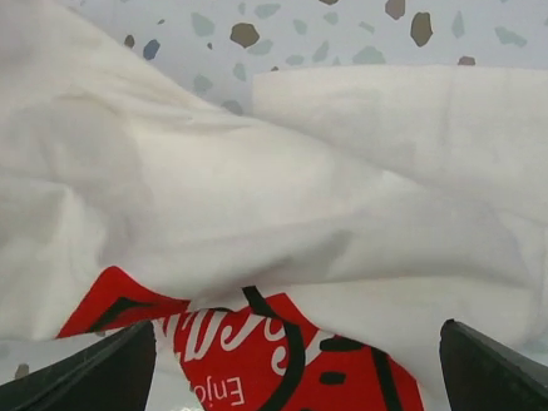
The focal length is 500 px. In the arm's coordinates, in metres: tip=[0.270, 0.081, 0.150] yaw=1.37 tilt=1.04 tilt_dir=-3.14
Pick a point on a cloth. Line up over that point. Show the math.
Cloth: at (74, 197)
Where the gripper would land: (352, 334)
Gap right in the image: about -0.122 m
Gap up in the image: about 0.064 m
Image right, in the arm's axes = (cos(yaw), sin(yaw)) = (cos(1.37), sin(1.37)) = (0.199, 0.980)
Image up, in the arm's axes = (-sin(yaw), cos(yaw)) = (-0.980, 0.199)
Move = gap right * image right + gap up * image up = -0.122 * (0.199, 0.980) + 0.064 * (-0.980, 0.199) = (-0.087, -0.107) m
Goal = tip + move = (0.270, 0.081) + (-0.087, -0.107) = (0.183, -0.026) m
Distance to move = sqrt((-0.087)^2 + (-0.107)^2) = 0.138 m
Lined up before the move (within 0.02 m)? 0.138 >= 0.02, so no
